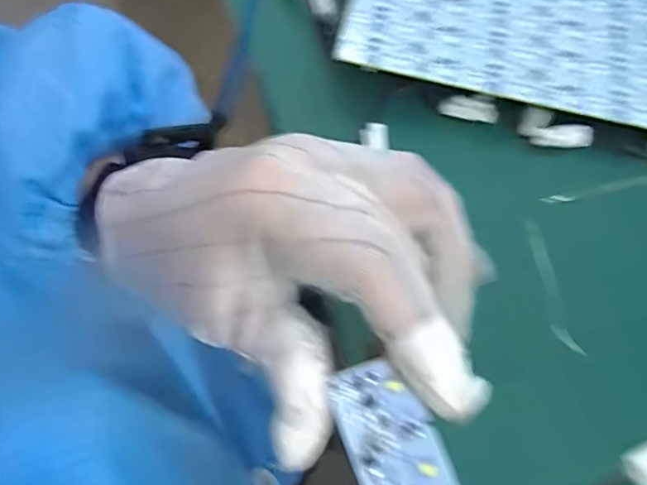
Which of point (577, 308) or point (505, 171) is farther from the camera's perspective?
point (505, 171)

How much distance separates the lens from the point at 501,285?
0.913 ft

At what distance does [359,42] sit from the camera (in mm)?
284

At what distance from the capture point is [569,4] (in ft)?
1.04

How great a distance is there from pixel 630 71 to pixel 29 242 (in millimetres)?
308

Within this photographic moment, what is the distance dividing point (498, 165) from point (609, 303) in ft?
0.29

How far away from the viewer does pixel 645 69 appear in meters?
0.30

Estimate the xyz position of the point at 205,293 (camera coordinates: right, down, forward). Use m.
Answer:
(-0.035, 0.015, 0.149)

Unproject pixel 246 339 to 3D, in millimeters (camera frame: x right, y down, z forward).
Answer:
(-24, 30, 152)

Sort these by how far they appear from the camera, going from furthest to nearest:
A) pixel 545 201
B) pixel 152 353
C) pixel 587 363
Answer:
pixel 545 201
pixel 587 363
pixel 152 353

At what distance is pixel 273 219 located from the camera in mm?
137

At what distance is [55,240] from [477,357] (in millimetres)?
210

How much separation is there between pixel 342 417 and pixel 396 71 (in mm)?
197

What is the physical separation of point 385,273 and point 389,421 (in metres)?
0.04

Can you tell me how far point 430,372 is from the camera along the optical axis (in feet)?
0.44

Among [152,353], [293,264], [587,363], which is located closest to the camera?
[293,264]

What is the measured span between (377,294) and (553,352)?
0.547ft

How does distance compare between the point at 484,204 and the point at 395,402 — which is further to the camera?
the point at 484,204

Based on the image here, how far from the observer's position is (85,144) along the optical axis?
185 millimetres

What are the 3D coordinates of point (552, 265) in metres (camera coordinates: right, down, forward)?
(0.114, 0.012, 0.276)

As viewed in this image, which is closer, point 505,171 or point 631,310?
point 631,310

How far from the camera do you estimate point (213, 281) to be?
0.482 ft

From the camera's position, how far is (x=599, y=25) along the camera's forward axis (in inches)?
12.34
